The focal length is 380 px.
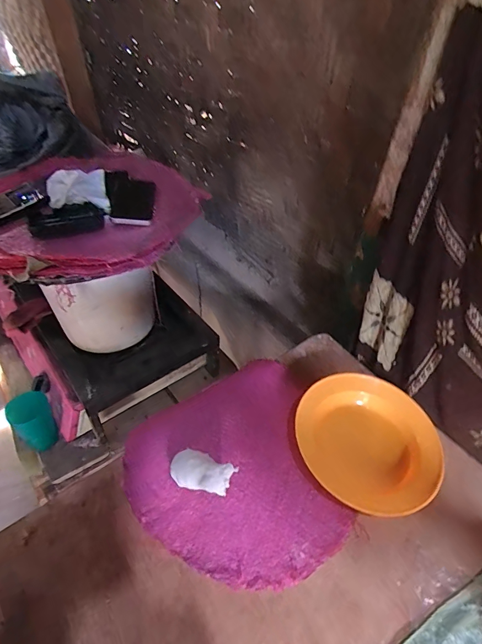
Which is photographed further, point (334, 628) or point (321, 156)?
point (321, 156)

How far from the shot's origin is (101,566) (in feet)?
1.51

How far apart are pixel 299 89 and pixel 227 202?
39.6 centimetres

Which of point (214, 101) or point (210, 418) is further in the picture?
point (214, 101)

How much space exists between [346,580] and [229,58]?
3.274 feet

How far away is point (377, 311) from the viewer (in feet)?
2.08

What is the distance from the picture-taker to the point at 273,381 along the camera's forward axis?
660mm

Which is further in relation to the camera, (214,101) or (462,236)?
(214,101)

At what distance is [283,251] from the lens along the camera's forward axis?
1025 mm

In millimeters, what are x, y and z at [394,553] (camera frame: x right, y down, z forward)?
(201, 303, 492)

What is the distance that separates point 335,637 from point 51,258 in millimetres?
593

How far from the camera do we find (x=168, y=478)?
0.54 meters

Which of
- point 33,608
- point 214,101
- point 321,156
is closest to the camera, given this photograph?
point 33,608

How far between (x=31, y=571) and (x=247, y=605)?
0.26m

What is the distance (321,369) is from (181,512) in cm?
34.4

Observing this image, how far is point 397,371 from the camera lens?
65.8 centimetres

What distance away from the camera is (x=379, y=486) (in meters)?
0.55

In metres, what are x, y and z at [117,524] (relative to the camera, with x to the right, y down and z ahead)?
(-0.160, 0.261, 0.486)

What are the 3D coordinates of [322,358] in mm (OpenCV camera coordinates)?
(157, 70, 719)

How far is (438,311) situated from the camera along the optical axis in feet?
1.78

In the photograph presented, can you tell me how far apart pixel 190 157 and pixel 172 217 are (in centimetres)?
66.4

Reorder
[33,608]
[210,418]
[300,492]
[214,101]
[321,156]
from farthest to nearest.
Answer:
1. [214,101]
2. [321,156]
3. [210,418]
4. [300,492]
5. [33,608]

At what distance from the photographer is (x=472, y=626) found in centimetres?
44.4
